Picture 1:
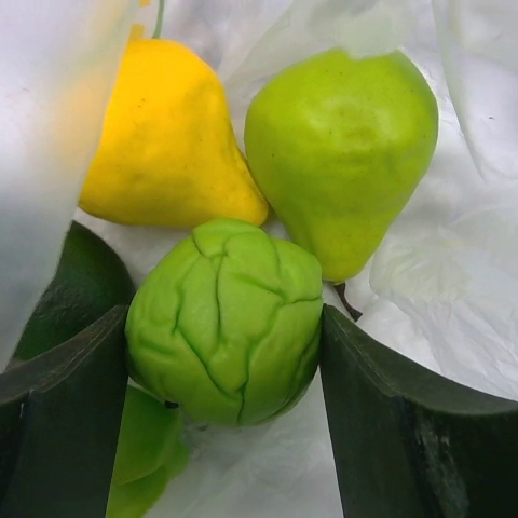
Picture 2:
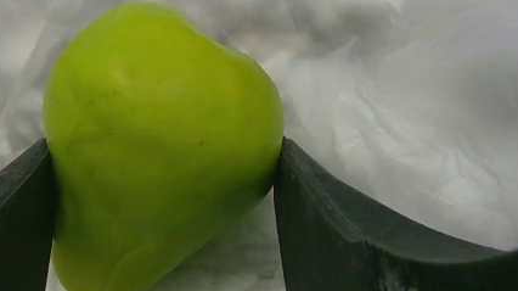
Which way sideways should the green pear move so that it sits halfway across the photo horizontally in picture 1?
left
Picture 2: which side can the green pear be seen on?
left
